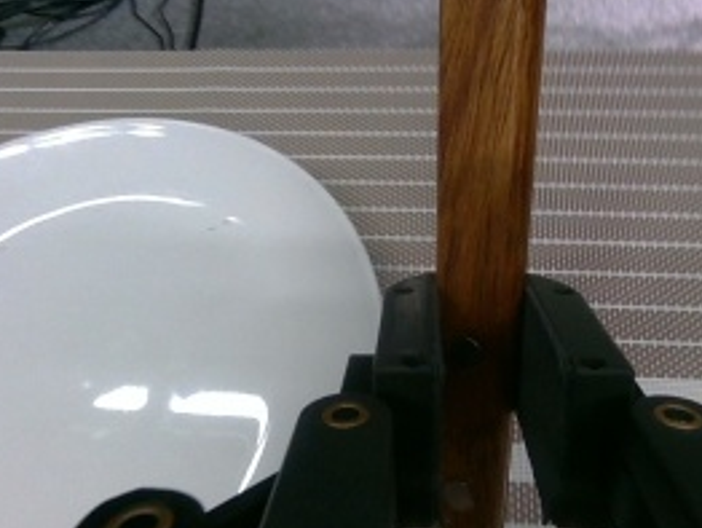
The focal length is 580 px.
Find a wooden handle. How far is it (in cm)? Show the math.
Position in the image: (486, 298)
Edge pixels: (438, 262), (527, 264)
Apparent size = √((527 - 438)² + (264 - 262)²) = 89 px
True size ≈ 1.4 cm
Distance from the camera = focal length · true size / apparent size = 580 · 1.4 / 89 = 9.1 cm
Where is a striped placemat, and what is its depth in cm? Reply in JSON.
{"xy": [663, 226], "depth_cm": 20.9}
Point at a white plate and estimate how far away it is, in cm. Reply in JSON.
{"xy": [113, 288], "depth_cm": 20.1}
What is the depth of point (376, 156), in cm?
23.0
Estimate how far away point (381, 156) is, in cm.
23.0
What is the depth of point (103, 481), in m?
0.170
